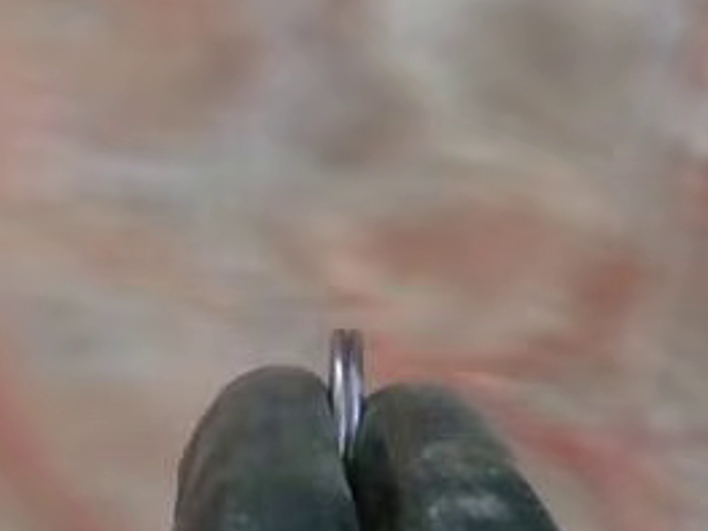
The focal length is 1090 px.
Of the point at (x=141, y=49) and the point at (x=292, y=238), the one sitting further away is the point at (x=292, y=238).
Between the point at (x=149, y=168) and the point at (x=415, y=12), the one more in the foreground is the point at (x=149, y=168).
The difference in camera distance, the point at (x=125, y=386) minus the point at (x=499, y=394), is -17.0 cm.
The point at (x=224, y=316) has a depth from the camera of 40.4 cm.
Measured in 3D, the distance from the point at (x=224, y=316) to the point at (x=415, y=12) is 14.7 cm.
